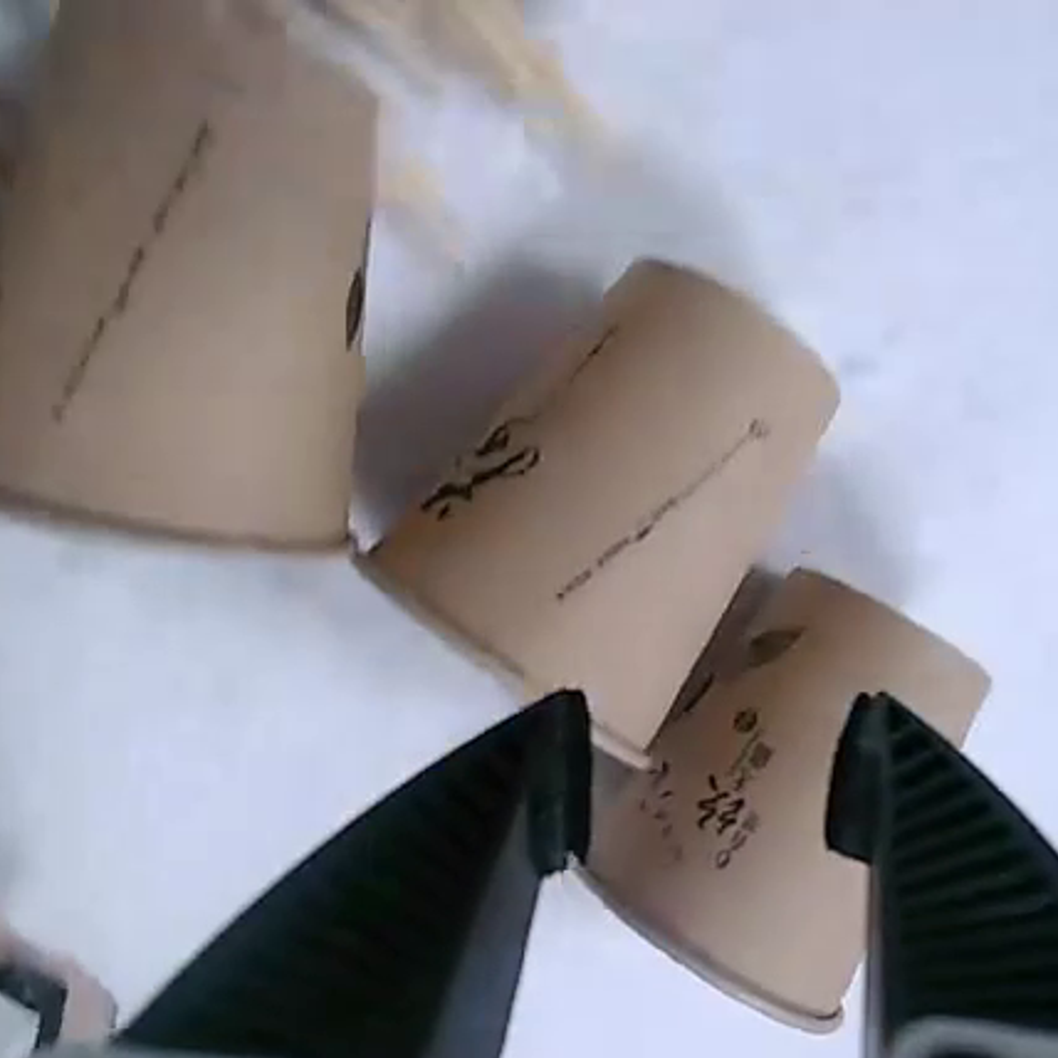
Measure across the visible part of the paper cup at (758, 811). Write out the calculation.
Physical span ≈ 8.6 cm
Endpoints: (689, 966), (857, 592)
Span in pixels = sqrt((857 - 689)^2 + (966 - 592)^2) = 410 px
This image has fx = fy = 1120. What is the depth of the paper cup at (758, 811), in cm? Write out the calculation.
Depth = focal length * physical span / span in pixels = 1120 * 8.6 / 410 = 23.5 cm
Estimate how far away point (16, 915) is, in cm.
25.7
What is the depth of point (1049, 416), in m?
0.296
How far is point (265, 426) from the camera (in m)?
0.193
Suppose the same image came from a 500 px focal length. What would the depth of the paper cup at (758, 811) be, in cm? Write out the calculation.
Depth = focal length * physical span / span in pixels = 500 * 8.6 / 410 = 10.5 cm
